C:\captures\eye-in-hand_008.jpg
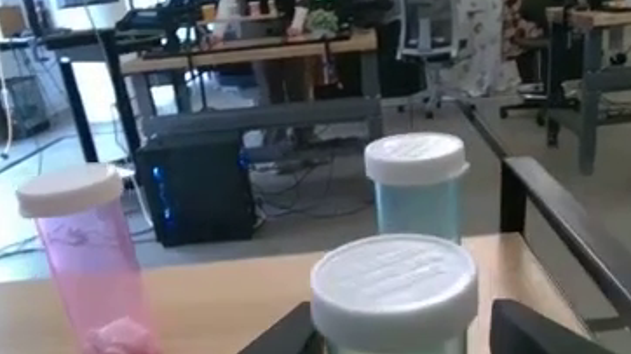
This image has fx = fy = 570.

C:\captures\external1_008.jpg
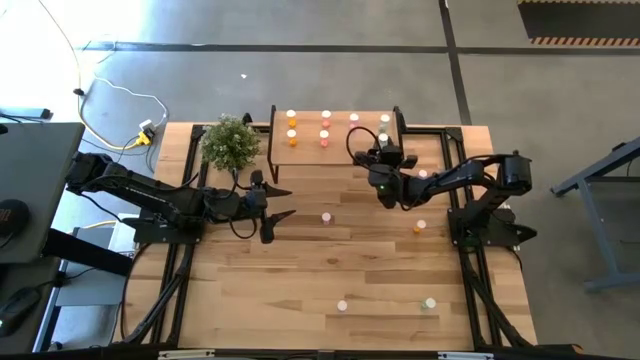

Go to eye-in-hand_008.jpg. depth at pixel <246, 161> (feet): 9.3
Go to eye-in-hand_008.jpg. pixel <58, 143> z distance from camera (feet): 15.2
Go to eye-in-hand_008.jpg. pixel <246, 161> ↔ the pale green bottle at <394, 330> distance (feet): 9.1
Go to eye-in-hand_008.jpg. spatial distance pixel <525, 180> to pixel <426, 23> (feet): 13.5
